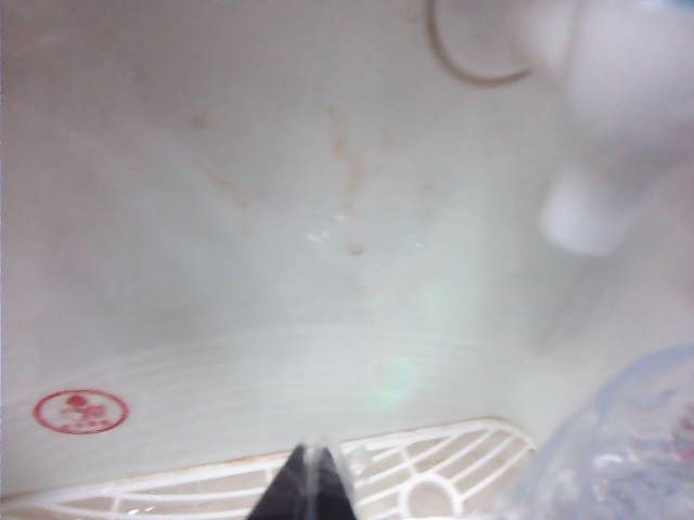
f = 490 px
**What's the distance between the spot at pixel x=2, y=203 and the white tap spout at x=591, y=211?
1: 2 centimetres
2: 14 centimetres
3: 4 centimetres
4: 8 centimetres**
2

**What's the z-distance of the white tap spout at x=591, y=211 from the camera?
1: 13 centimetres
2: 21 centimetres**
1

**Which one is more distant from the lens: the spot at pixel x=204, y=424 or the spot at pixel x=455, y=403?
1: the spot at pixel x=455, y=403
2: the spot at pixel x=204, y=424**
1

